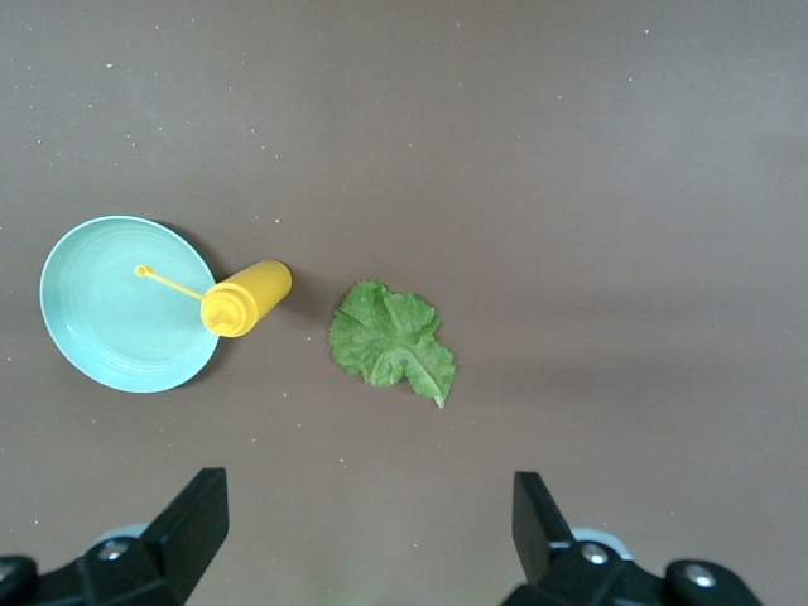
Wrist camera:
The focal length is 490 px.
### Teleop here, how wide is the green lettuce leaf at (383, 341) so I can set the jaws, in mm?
Best guess: 143 mm.

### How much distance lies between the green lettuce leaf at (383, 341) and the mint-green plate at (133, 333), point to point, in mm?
About 287 mm.

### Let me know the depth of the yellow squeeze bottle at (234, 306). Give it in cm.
Depth: 39.7 cm.

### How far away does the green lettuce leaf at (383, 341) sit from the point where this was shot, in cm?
About 55.0 cm.

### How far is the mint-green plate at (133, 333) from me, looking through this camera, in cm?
Estimated at 55.7 cm.

